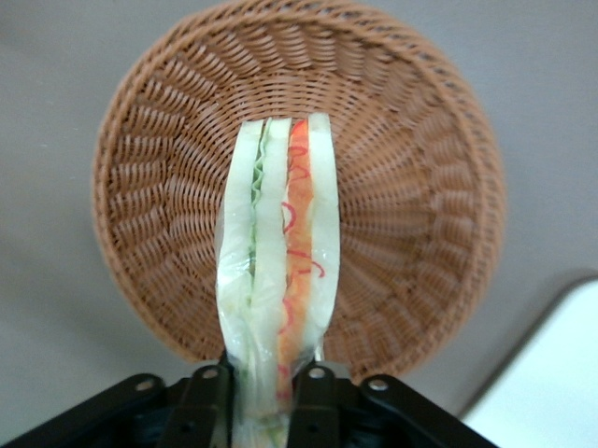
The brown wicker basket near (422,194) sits 27.7 cm from the camera.
